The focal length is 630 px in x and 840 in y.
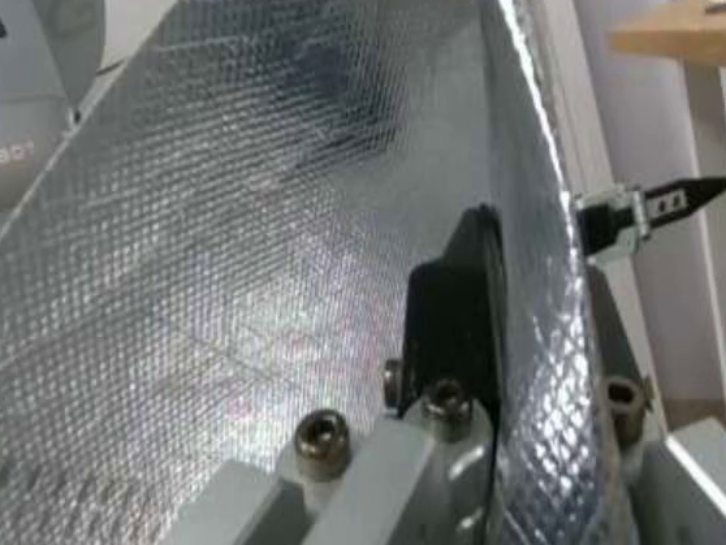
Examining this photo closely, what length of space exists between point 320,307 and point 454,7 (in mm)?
71

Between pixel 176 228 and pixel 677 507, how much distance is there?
0.13m

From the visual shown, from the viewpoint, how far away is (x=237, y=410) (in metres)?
0.18

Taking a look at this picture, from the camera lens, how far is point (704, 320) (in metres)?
1.33

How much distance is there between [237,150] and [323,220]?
0.03m

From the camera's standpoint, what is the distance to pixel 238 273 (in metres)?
0.18

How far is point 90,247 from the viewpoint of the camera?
0.17 meters

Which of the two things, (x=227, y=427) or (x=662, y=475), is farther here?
(x=227, y=427)

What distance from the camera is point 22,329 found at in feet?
0.54

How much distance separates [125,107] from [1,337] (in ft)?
0.17

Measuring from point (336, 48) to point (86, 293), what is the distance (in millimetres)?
77

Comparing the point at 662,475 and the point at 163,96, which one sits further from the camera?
the point at 163,96

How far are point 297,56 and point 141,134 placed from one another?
4.1 cm

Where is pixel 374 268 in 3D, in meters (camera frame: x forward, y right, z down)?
(0.176, 0.004, -0.001)

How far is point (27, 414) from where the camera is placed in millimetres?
166

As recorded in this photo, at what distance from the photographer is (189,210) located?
170mm

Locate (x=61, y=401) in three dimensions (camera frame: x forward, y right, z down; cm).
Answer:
(16.8, -7.3, 2.4)

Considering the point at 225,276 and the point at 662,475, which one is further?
the point at 225,276

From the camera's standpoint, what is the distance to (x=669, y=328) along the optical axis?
4.459 feet

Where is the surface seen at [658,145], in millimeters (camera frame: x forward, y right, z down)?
(1210, 600, -192)

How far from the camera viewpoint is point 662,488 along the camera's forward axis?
0.09 m
